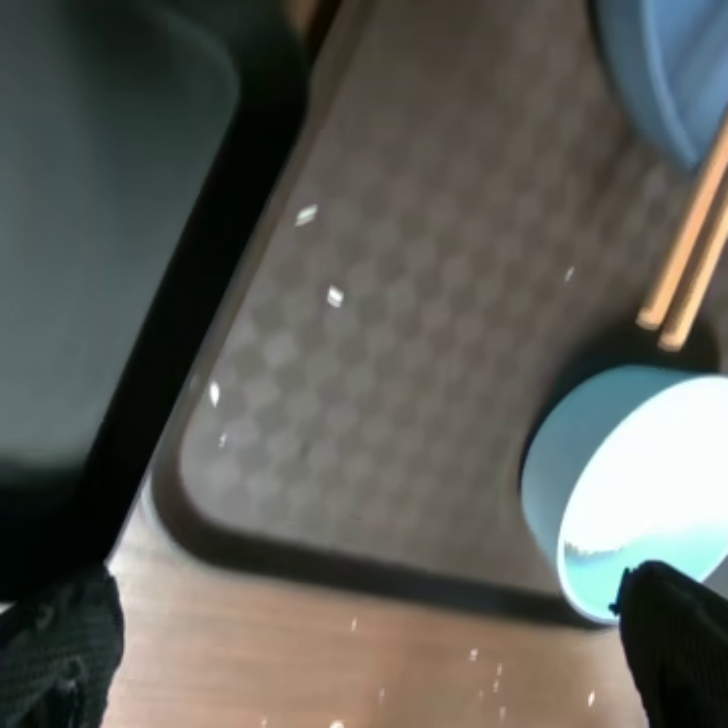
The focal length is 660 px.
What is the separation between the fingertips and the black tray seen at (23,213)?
0.161 m.
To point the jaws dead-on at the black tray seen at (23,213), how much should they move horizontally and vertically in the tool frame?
0.101 m to the left and 0.028 m up.
